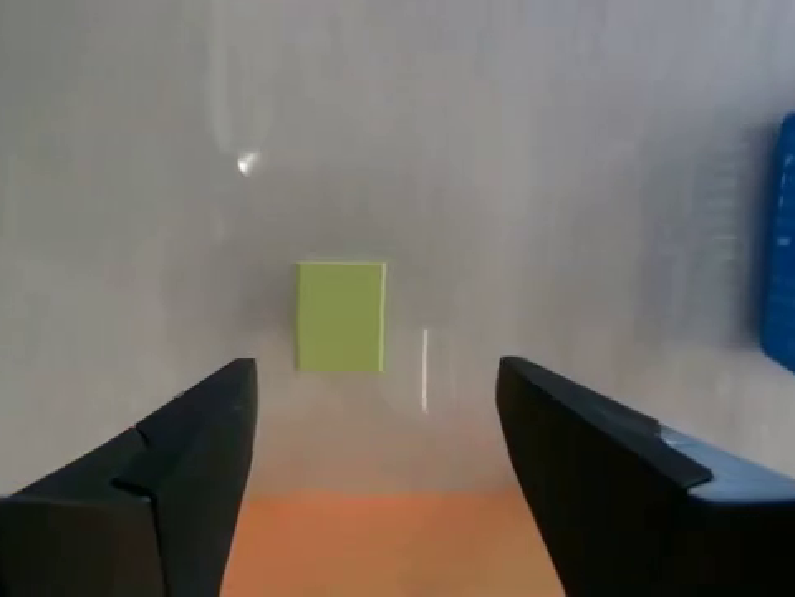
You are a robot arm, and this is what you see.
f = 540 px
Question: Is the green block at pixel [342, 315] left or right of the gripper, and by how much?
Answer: 1.0 centimeters left

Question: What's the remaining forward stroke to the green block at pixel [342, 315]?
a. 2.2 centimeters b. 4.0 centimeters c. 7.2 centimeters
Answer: c

